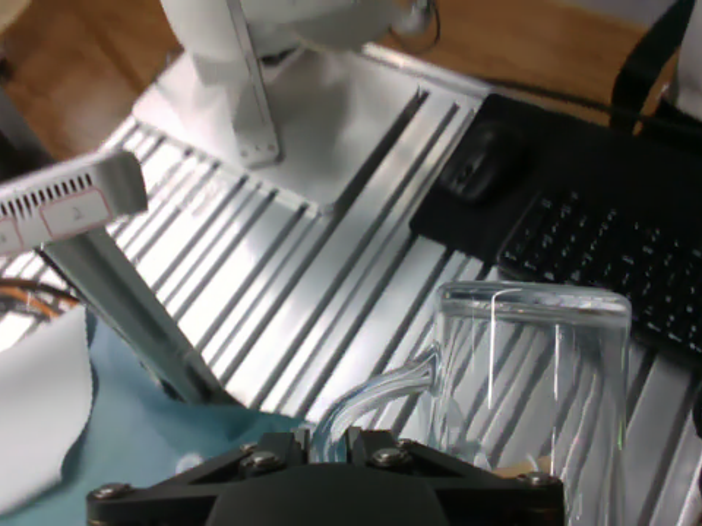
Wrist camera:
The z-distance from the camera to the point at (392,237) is 66.9 centimeters.
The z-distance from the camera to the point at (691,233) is 62.8 centimeters.
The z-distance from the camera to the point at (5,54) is 226.8 centimeters.
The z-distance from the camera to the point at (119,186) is 23.8 centimeters.
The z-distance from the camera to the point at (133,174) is 24.2 centimeters.
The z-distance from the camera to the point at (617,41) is 197.8 centimeters.
